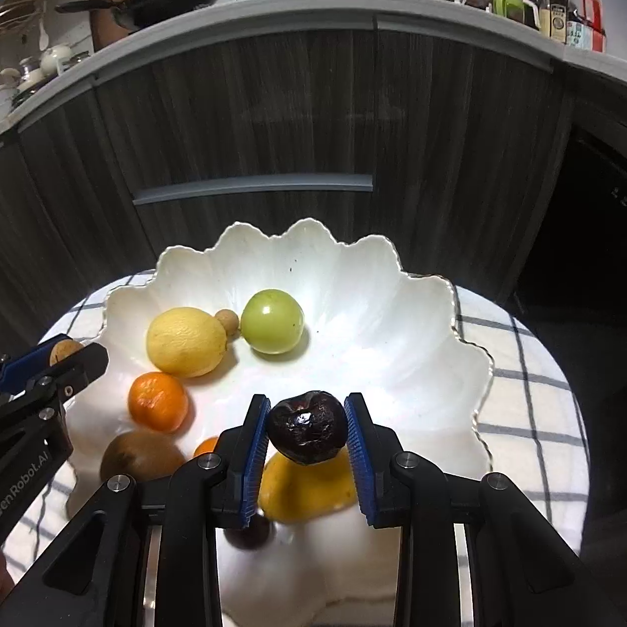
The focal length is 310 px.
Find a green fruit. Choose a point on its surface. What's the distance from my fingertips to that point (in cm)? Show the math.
Where the fingertips would meet: pixel (308, 406), depth ≈ 12.9 cm
Green fruit: pixel (272, 319), depth ≈ 21.6 cm
Forward = object depth - fingertip depth = 21.6 - 12.9 = 8.7 cm
Right of the fingertips ≈ -2.5 cm
Down from the fingertips ≈ -3.8 cm
Straight-line distance = √(forward² + right² + down²) = √(8.7² + (-2.5)² + (-3.8)²) = 9.8 cm
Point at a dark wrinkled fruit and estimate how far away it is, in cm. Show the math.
Location: (308, 430)
Opposite edges: (271, 441), (345, 416)
Size in the image = √((345 - 271)² + (441 - 416)²) = 78 px
Actual size ≈ 2.8 cm
Depth = focal length · actual size / size in the image = 310 · 2.8 / 78 = 11.1 cm
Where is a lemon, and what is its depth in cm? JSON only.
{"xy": [186, 341], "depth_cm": 20.2}
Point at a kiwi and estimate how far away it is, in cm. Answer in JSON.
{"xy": [142, 454], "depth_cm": 13.3}
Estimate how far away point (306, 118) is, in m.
0.490
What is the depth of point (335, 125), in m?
0.495
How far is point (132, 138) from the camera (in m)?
0.523
